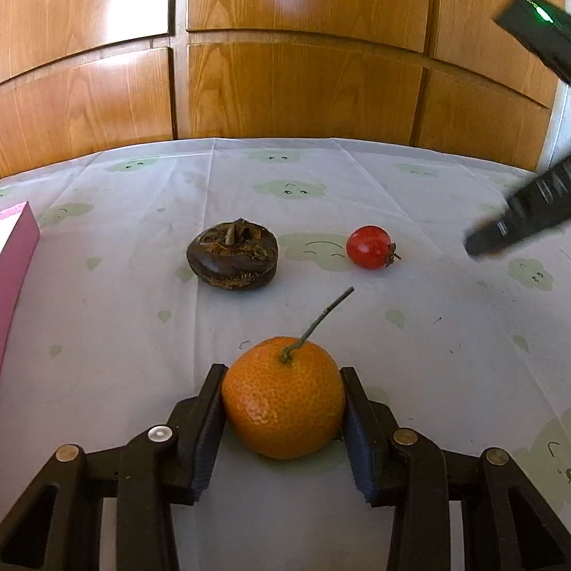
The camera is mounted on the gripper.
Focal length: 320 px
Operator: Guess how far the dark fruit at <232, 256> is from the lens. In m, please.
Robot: 0.156m.
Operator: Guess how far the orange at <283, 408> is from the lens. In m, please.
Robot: 0.086m.
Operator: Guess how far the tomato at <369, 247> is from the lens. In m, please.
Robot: 0.181m.
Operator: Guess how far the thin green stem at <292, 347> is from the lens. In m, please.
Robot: 0.097m.
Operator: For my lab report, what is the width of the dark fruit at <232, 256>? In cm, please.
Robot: 4.9cm.
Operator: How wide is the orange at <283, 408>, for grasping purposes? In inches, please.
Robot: 1.5in.
